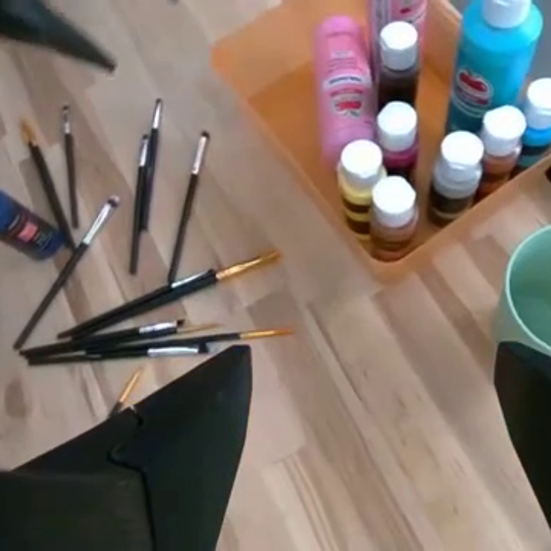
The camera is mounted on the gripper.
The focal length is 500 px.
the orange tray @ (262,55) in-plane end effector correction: left: 0.079 m, then up: 0.084 m
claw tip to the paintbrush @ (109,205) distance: 0.409 m
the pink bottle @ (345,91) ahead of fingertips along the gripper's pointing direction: 0.341 m
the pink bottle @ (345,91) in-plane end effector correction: left: 0.004 m, then up: 0.054 m
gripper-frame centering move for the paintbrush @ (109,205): left: 0.216 m, then down: 0.043 m
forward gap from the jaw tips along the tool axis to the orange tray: 0.398 m
